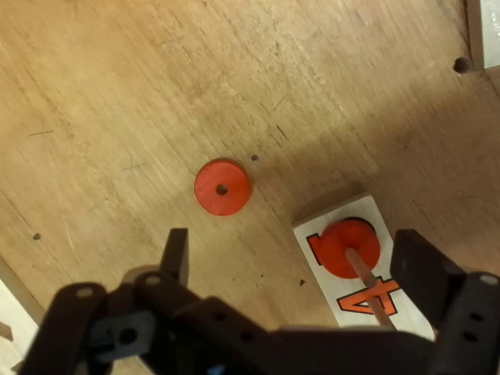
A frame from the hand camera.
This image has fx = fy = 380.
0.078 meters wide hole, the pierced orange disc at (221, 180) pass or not Yes.
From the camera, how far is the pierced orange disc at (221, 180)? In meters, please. 0.246 meters.
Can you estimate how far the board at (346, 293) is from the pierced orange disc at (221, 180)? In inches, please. 4.4 inches.
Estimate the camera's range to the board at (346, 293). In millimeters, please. 251 millimeters.
